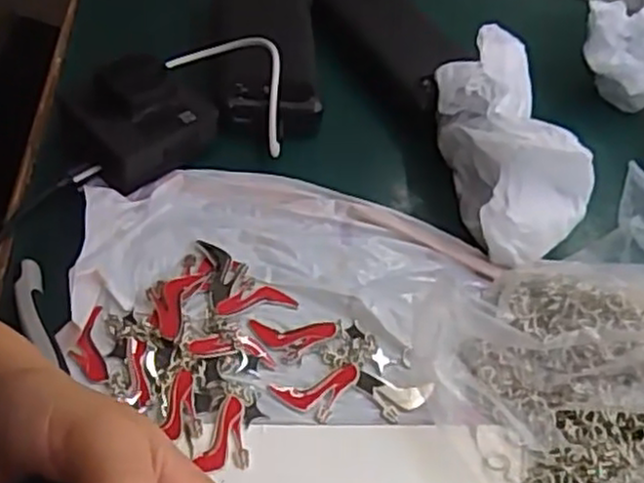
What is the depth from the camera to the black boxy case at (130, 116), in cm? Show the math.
Opposite edges: (100, 178), (201, 94)
Actual size parallel to the image plane ≈ 8.1 cm
Size in pixels = √((201 − 100)² + (178 − 94)²) = 131 px
Focal length ≈ 720 px
Distance from the camera = focal length × actual size ÷ size in pixels = 720 × 8.1 ÷ 131 = 44.5 cm
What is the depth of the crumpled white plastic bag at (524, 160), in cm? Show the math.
Opposite edges: (440, 66), (553, 249)
Actual size parallel to the image plane ≈ 13.0 cm
Size in pixels = √((553 − 440)² + (249 − 66)²) = 215 px
Distance from the camera = focal length × actual size ÷ size in pixels = 720 × 13.0 ÷ 215 = 43.5 cm
